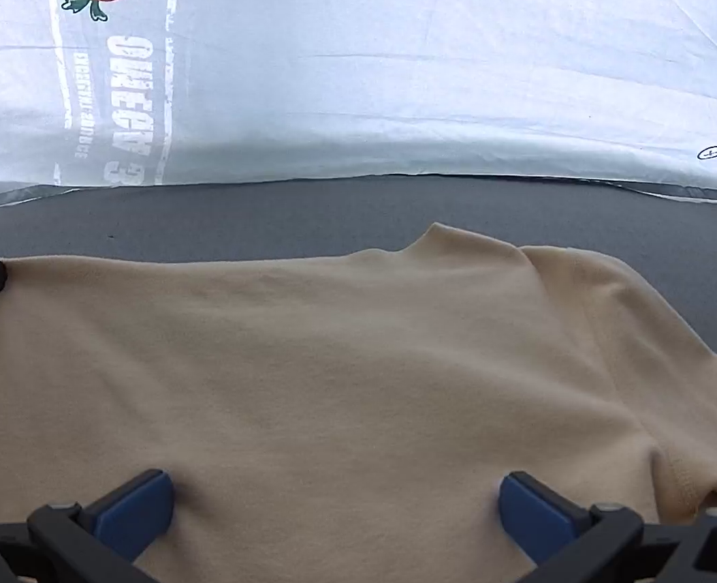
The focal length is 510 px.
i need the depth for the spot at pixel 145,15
I'd estimate 25.4 centimetres.
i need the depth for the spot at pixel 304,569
I'd estimate 12.7 centimetres.
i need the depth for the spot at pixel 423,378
I'd estimate 19.2 centimetres.
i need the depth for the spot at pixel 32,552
I'd estimate 6.7 centimetres.
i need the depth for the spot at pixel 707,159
I'd estimate 37.1 centimetres.
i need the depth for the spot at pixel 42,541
I'd estimate 6.6 centimetres.
